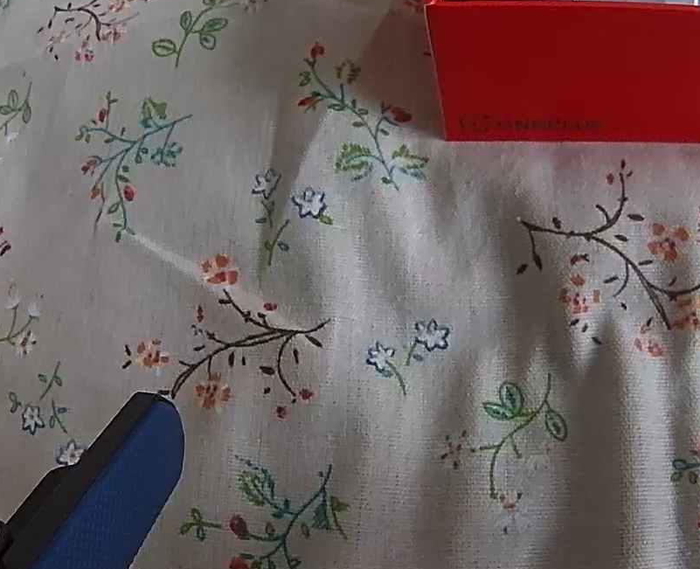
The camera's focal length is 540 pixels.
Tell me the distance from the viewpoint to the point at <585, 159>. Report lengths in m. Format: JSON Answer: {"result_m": 0.172}
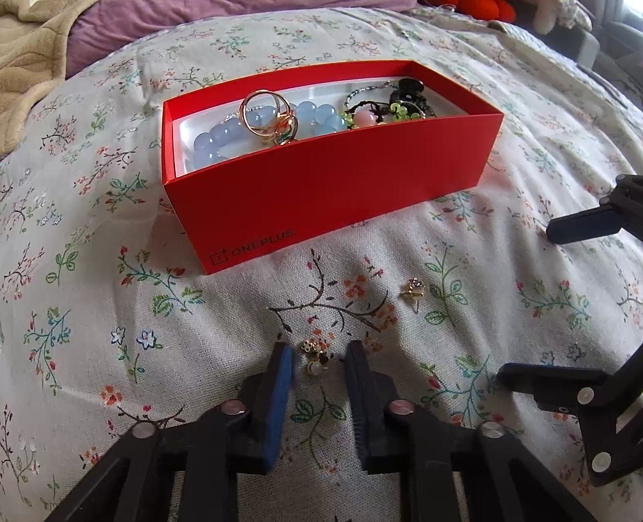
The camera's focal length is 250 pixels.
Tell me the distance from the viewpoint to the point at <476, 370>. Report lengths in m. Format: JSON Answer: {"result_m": 0.113}
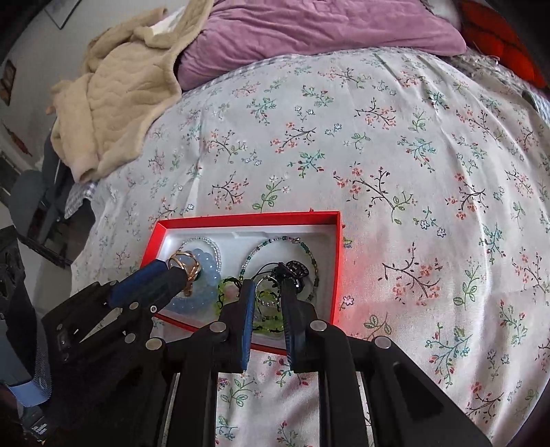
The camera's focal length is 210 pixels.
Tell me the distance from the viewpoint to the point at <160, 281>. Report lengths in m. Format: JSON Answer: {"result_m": 0.133}
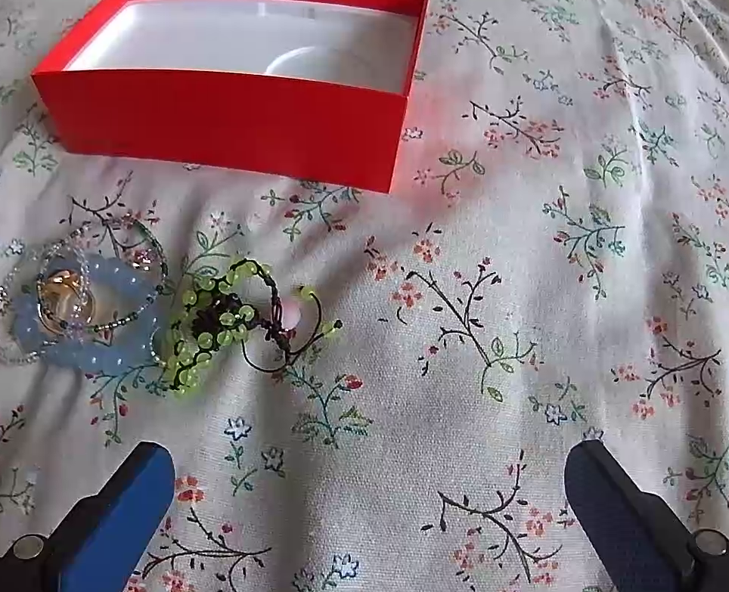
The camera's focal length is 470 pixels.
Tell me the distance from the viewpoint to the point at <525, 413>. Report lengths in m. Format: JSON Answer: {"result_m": 0.166}
